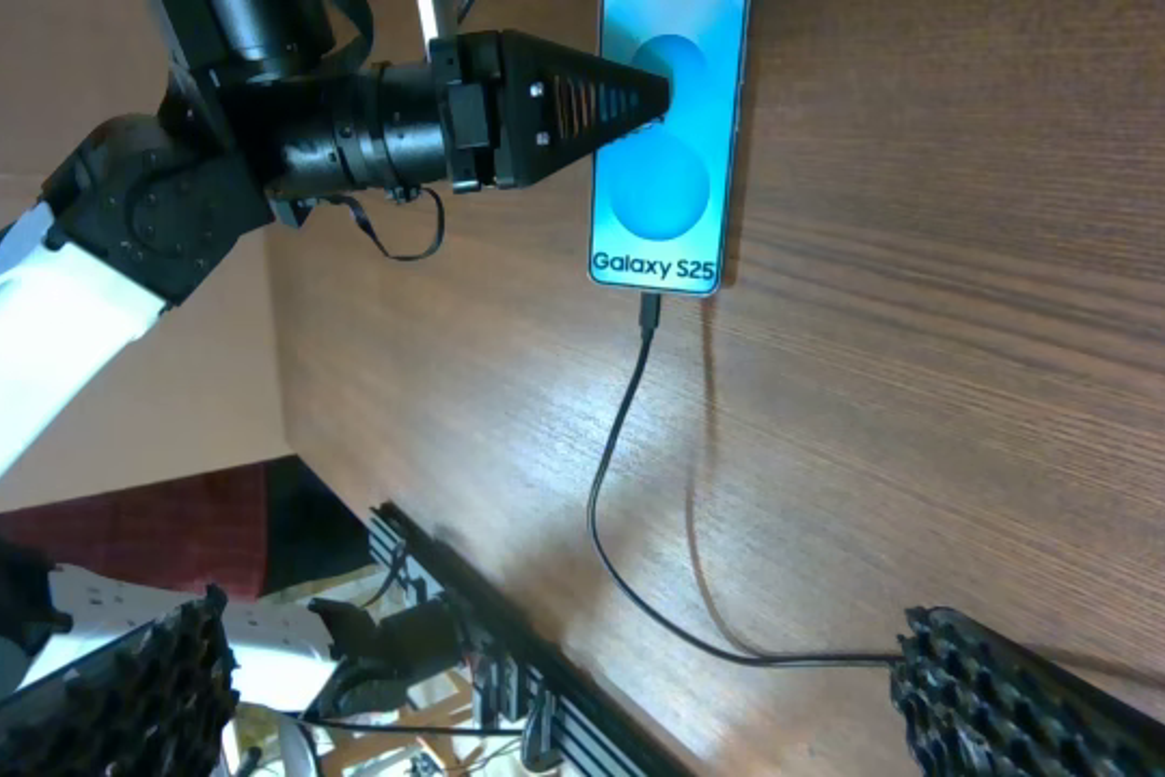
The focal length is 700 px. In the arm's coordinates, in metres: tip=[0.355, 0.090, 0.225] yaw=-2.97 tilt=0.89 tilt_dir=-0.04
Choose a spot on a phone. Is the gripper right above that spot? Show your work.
Phone: pixel (663, 171)
Going straight down, the gripper lands at: (1096, 377)
Gap right in the image: about -0.200 m
Gap up in the image: about 0.071 m
Image right, in the arm's axes = (cos(yaw), sin(yaw)) = (cos(-2.97), sin(-2.97)) = (-0.985, -0.171)
Image up, in the arm's axes = (-sin(yaw), cos(yaw)) = (0.171, -0.985)
Move = gap right * image right + gap up * image up = -0.200 * (-0.985, -0.171) + 0.071 * (0.171, -0.985) = (0.209, -0.036) m
New position = tip + move = (0.355, 0.090) + (0.209, -0.036) = (0.564, 0.054) m
Length of the move = sqrt(0.209^2 + (-0.036)^2) = 0.212 m
Lined up (within 0.02 m)? 0.212 >= 0.02, so no
